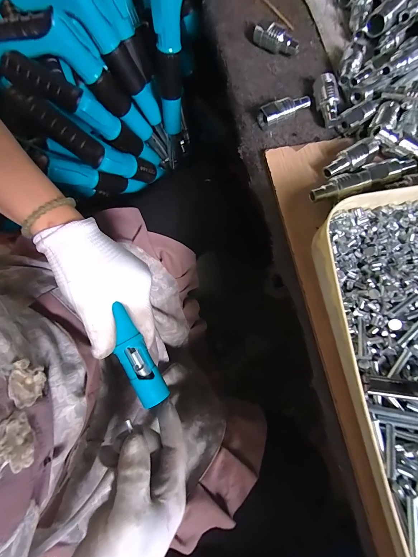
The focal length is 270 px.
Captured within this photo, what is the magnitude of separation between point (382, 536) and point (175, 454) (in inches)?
6.39

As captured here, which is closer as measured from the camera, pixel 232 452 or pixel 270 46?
pixel 270 46

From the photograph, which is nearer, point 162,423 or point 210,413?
point 162,423

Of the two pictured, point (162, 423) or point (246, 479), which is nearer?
point (162, 423)

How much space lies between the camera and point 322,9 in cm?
32.1

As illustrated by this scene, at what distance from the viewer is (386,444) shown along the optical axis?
0.540 feet

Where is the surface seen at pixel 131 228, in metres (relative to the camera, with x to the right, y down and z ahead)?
(-0.114, -0.074, 0.398)

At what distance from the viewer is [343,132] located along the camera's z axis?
27.4cm

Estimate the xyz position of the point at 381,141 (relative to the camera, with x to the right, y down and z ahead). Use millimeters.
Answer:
(156, -124, 245)

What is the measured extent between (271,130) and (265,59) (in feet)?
0.324

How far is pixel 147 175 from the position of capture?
17.25 inches

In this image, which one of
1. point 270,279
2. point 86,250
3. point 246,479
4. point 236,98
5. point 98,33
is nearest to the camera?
point 86,250

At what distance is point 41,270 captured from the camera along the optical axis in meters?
0.346

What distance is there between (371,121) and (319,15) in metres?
0.171

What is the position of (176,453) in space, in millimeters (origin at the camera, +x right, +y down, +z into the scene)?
(-30, 161, 250)

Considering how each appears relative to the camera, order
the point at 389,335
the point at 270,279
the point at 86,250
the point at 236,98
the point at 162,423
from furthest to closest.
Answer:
the point at 270,279, the point at 236,98, the point at 162,423, the point at 86,250, the point at 389,335

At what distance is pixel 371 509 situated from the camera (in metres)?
0.188

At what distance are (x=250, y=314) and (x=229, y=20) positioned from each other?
2.143 feet

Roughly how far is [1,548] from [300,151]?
36.7cm

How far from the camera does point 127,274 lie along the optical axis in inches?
9.62

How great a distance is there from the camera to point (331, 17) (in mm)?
320

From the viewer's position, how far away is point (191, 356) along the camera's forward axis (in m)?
0.571

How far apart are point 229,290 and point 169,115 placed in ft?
1.607
